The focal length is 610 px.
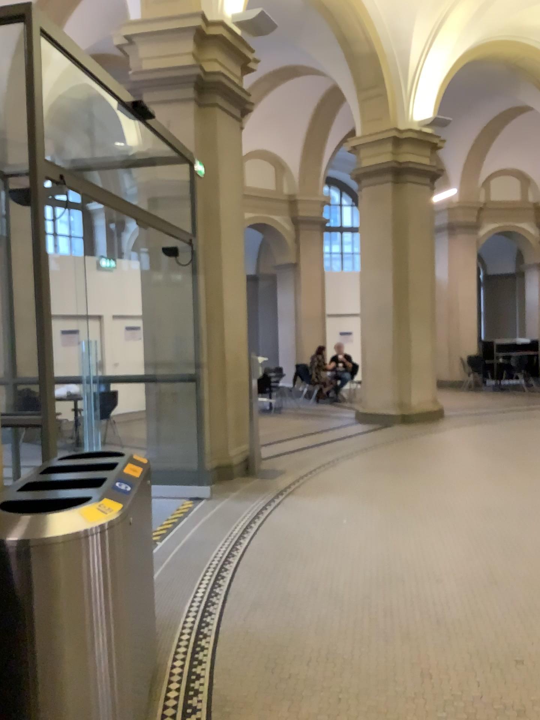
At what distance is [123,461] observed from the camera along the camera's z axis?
106 inches

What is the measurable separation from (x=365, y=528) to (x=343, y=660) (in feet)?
6.12

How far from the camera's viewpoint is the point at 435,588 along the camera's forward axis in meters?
3.60

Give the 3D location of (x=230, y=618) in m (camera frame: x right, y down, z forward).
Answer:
(-0.22, 1.41, 3.28)

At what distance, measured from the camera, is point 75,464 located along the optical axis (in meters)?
2.62

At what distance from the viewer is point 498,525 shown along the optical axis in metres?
4.62

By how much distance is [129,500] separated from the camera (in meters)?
2.44

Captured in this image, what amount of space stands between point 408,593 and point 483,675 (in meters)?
0.83

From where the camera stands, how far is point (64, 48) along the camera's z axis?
347cm

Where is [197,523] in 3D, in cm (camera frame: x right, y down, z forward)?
(-60, 134, 492)

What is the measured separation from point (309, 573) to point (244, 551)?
23.7 inches

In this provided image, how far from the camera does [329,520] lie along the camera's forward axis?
16.0 ft

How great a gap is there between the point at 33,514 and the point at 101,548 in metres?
0.24

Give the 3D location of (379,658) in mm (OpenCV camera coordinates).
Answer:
(511, 1412, 2859)

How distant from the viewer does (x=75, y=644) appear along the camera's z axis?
185 cm

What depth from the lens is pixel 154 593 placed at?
361 cm
